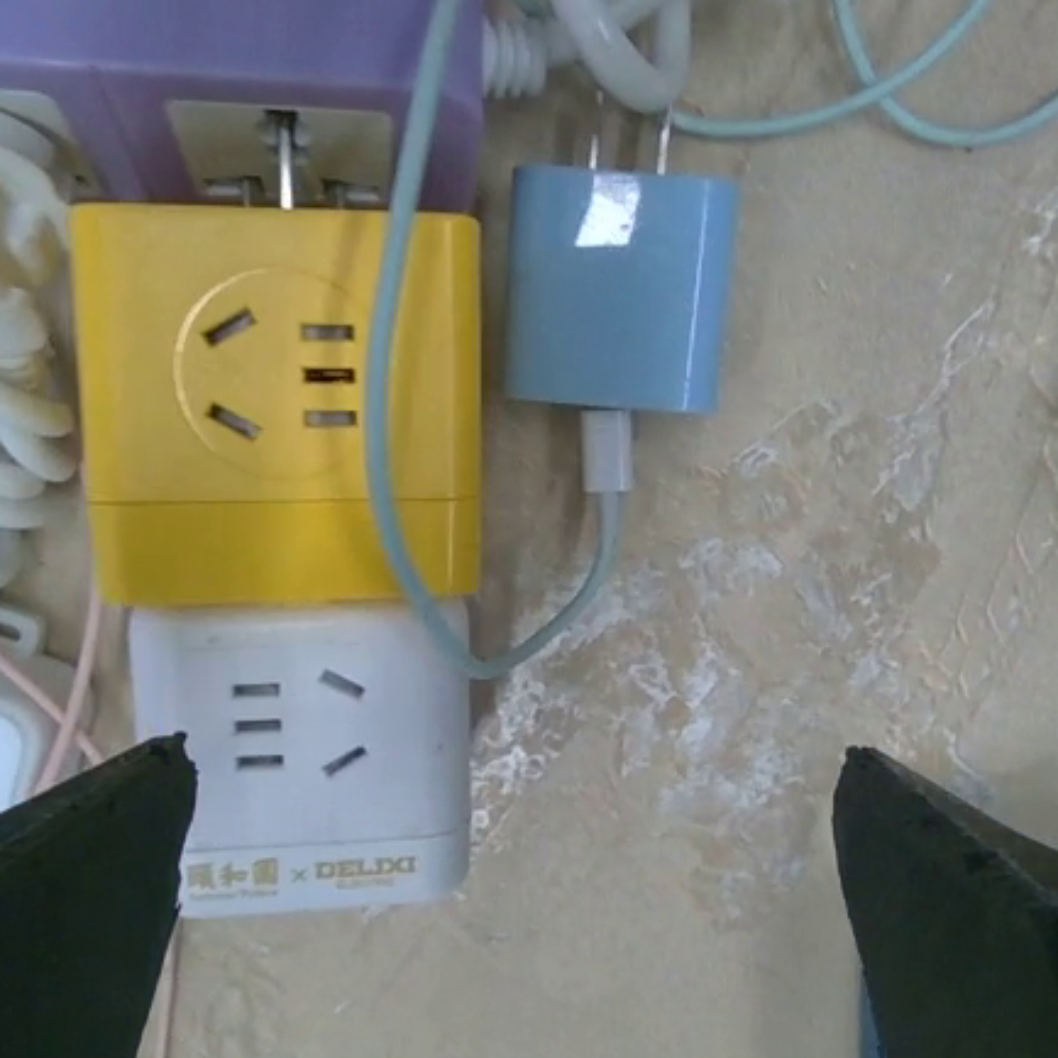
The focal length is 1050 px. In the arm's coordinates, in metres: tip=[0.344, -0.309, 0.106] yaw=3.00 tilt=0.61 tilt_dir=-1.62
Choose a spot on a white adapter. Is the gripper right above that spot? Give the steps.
White adapter: at (301, 758)
Going straight down, the gripper lands at: (555, 623)
Error right in the image ≈ -0.040 m
Error up in the image ≈ -0.011 m
Image right, in the arm's axes = (cos(yaw), sin(yaw)) = (cos(3.00), sin(3.00)) = (-0.990, 0.141)
Image up, in the arm's axes = (-sin(yaw), cos(yaw)) = (-0.141, -0.990)
Move = error right × image right + error up × image up = -0.040 × (-0.990, 0.141) + (-0.011) × (-0.141, -0.990) = (0.041, 0.005) m
New position = tip + move = (0.344, -0.309) + (0.041, 0.005) = (0.385, -0.304) m
Length of the move = √(0.041² + 0.005²) = 0.041 m
Lined up (within 0.02 m)? 0.041 ≥ 0.02, so no
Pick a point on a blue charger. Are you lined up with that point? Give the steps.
Blue charger: at (619, 282)
Going straight down, the gripper lands at: (555, 623)
Error right in the image ≈ 0.012 m
Error up in the image ≈ 0.068 m
Image right, in the arm's axes = (cos(yaw), sin(yaw)) = (cos(3.00), sin(3.00)) = (-0.990, 0.141)
Image up, in the arm's axes = (-sin(yaw), cos(yaw)) = (-0.141, -0.990)
Move = error right × image right + error up × image up = 0.012 × (-0.990, 0.141) + 0.068 × (-0.141, -0.990) = (-0.021, -0.066) m
New position = tip + move = (0.344, -0.309) + (-0.021, -0.066) = (0.323, -0.375) m
Length of the move = √((-0.021)² + (-0.066)²) = 0.069 m
Lined up (within 0.02 m)? 0.069 ≥ 0.02, so no
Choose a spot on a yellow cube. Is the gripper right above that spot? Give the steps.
Yellow cube: at (265, 404)
Going straight down, the gripper lands at: (555, 623)
Error right in the image ≈ -0.039 m
Error up in the image ≈ 0.049 m
Image right, in the arm's axes = (cos(yaw), sin(yaw)) = (cos(3.00), sin(3.00)) = (-0.990, 0.141)
Image up, in the arm's axes = (-sin(yaw), cos(yaw)) = (-0.141, -0.990)
Move = error right × image right + error up × image up = -0.039 × (-0.990, 0.141) + 0.049 × (-0.141, -0.990) = (0.032, -0.054) m
New position = tip + move = (0.344, -0.309) + (0.032, -0.054) = (0.376, -0.363) m
Length of the move = √(0.032² + (-0.054)²) = 0.063 m
Lined up (within 0.02 m)? 0.063 ≥ 0.02, so no
